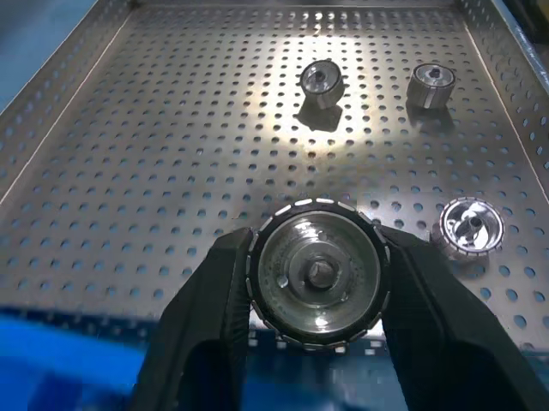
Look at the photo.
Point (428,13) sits 372 mm from the camera.
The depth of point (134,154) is 278 mm.
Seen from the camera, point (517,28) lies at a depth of 289 mm.
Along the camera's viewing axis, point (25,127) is 279 mm out.
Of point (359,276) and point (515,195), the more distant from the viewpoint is point (515,195).
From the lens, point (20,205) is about 255 mm away.
